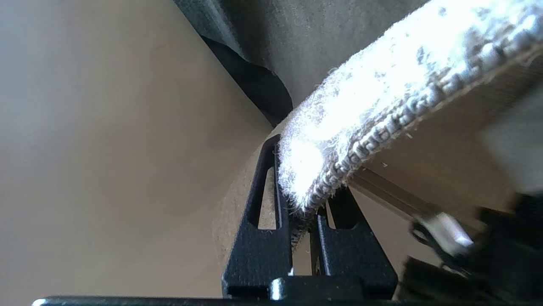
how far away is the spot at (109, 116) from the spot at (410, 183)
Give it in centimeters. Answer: 64.0
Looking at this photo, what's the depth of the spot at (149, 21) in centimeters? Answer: 24.3
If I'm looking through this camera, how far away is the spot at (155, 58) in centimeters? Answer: 26.3
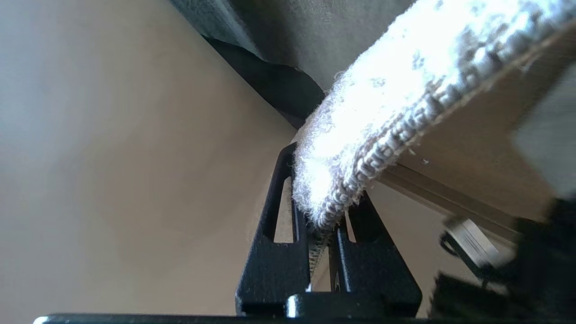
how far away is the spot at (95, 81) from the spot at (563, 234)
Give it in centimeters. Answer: 42.2
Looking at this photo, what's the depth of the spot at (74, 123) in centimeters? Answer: 23.0
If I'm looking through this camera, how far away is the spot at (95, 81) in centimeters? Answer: 22.7
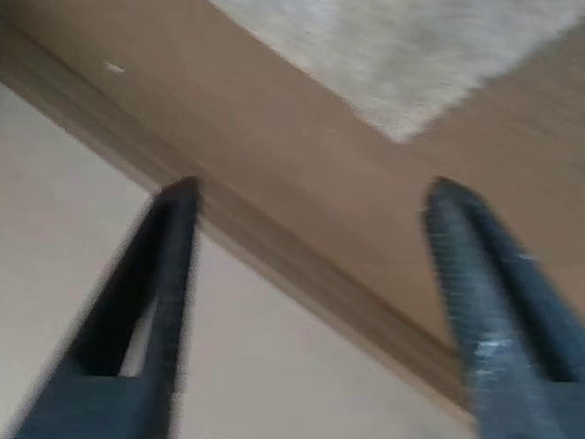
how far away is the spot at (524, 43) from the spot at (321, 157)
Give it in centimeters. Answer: 27.5
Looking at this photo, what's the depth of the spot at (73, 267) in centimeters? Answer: 71.9
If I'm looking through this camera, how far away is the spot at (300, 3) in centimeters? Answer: 34.2
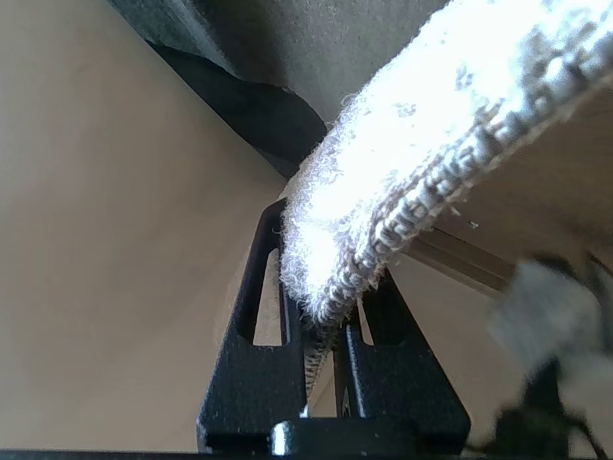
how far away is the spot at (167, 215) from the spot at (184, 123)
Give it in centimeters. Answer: 7.6
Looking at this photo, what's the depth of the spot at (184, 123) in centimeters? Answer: 31.2
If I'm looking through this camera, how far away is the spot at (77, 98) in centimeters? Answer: 24.7
